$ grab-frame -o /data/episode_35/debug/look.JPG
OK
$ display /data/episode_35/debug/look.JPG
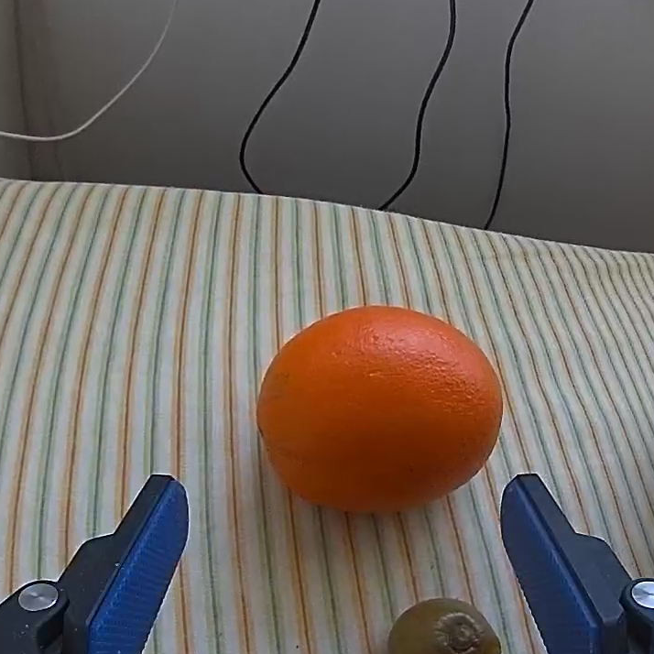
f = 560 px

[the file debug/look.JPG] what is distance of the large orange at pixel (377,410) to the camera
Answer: 6.0 inches
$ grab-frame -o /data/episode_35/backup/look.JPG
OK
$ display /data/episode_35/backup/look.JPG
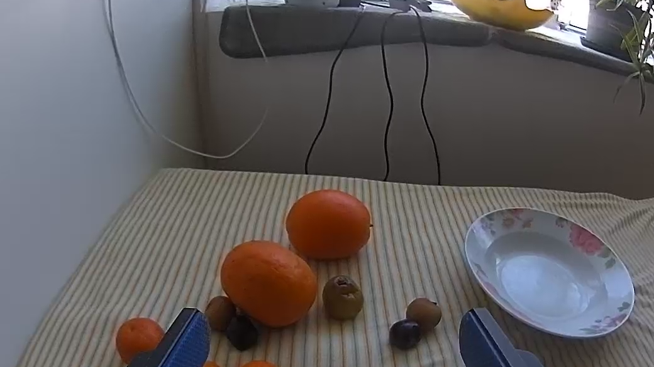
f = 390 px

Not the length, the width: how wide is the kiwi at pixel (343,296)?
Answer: 1.3 inches
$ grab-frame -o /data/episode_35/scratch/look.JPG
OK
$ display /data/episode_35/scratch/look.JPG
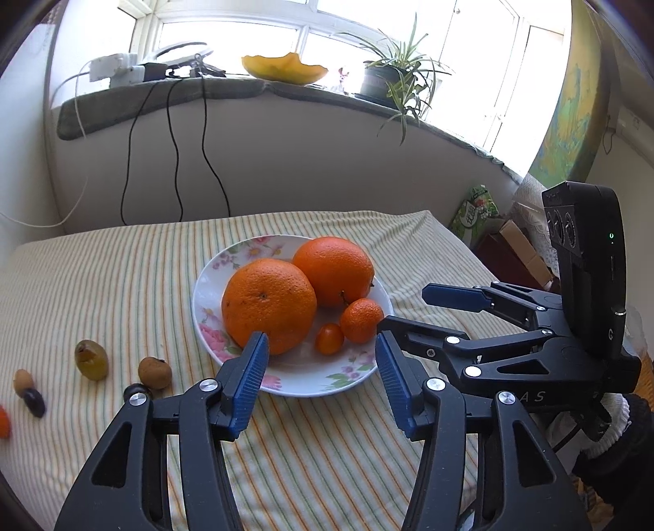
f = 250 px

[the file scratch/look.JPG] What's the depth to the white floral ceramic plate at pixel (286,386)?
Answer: 6.2 inches
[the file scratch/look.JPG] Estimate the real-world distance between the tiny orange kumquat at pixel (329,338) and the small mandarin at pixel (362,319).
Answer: 1.3 inches
